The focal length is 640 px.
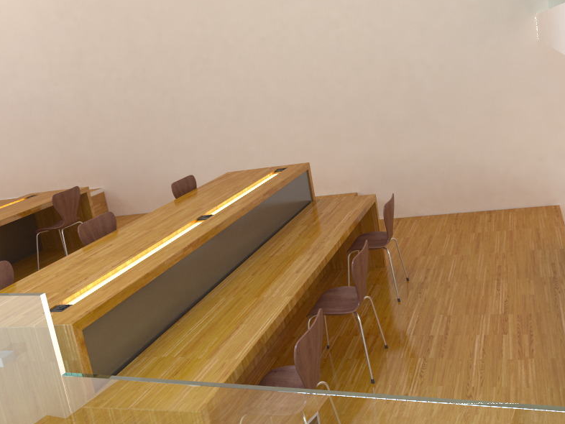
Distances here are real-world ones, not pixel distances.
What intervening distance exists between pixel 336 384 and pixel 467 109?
11.8 feet

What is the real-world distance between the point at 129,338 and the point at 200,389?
2.62ft

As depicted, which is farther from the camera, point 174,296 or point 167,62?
point 167,62

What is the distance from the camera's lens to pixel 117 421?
2.30m

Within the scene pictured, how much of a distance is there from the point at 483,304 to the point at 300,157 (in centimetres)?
309

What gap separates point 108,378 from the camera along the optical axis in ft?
7.42

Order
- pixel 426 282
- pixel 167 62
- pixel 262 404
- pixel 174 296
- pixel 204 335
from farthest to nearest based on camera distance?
pixel 167 62 → pixel 426 282 → pixel 174 296 → pixel 204 335 → pixel 262 404

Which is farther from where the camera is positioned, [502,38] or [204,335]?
[502,38]

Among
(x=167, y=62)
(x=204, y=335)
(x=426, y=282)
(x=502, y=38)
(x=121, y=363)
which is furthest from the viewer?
(x=167, y=62)

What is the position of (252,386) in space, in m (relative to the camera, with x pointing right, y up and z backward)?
(-0.09, -0.55, -2.03)

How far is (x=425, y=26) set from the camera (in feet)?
19.9

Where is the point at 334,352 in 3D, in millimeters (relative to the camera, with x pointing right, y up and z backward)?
(314, -849, -3890)

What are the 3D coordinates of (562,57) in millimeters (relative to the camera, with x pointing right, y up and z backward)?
(2507, 1389, -5773)

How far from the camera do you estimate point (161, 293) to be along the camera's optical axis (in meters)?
3.06

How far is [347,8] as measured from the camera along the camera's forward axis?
6.26 m

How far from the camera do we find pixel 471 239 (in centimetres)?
554

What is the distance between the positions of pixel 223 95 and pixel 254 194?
2.86m

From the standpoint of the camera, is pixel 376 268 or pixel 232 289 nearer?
pixel 232 289

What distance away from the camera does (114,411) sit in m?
2.29

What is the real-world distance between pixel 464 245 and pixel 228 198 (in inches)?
87.0

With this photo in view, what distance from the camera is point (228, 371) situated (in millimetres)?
2521

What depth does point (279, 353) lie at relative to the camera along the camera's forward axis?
13.1 ft

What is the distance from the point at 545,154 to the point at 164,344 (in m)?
4.49
